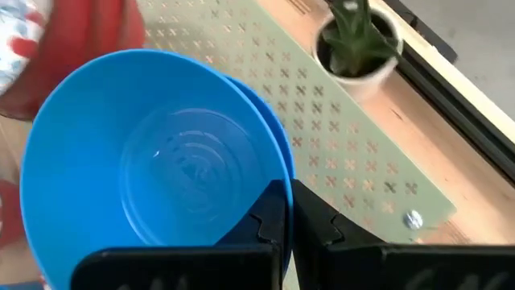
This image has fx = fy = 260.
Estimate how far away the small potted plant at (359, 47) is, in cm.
23.2
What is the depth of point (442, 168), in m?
0.27
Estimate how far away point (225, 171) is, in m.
0.14
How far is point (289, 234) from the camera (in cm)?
8.7
